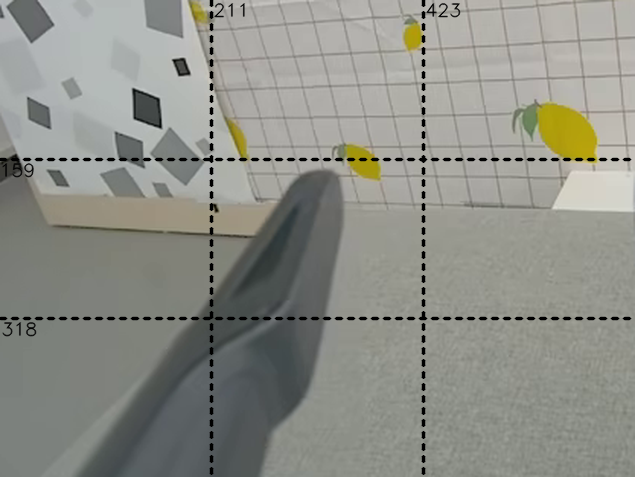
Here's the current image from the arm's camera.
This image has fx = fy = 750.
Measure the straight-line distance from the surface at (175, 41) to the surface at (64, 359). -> 523 mm
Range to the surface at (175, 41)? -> 1265 mm
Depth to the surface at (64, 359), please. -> 1246 mm
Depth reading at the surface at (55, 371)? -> 1231 mm
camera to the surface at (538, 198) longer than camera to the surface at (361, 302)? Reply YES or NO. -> YES
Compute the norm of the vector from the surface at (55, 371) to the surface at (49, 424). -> 133 mm
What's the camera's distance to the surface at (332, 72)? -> 1145 mm
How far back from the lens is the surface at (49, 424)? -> 1113 mm
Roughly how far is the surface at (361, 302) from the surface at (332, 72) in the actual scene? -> 723 mm
